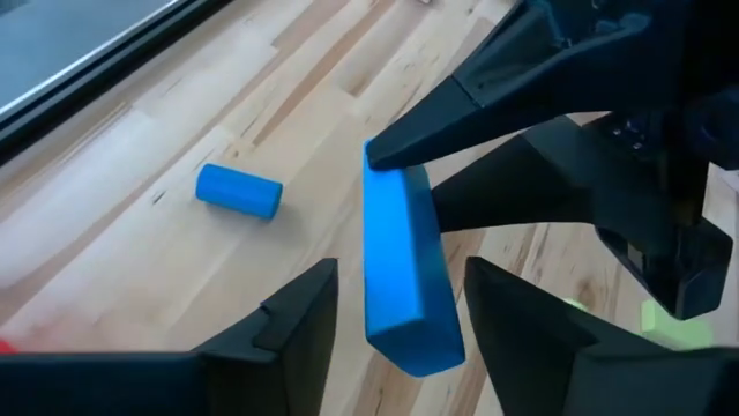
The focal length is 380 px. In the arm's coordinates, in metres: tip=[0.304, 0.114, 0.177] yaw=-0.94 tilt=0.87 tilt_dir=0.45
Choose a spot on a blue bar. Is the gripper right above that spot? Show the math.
Blue bar: at (402, 268)
Going straight down, the gripper lands at: (406, 276)
Gap right in the picture ≈ -0.008 m
Gap up in the picture ≈ -0.005 m (as if seen from straight overhead; perspective puts the point's pixel above the landing spot)
Picture right, in the arm's axes = (cos(yaw), sin(yaw)) = (cos(-0.94), sin(-0.94)) = (0.590, -0.808)
Picture up, in the arm's axes = (-sin(yaw), cos(yaw)) = (0.808, 0.590)
Move = gap right × picture right + gap up × picture up = -0.008 × (0.590, -0.808) + (-0.005) × (0.808, 0.590) = (-0.009, 0.004) m
Target = tip + move = (0.304, 0.114) + (-0.009, 0.004) = (0.295, 0.118) m
Length of the move = √((-0.009)² + 0.004²) = 0.010 m
Lined up (within 0.02 m)? 0.010 < 0.02, so yes
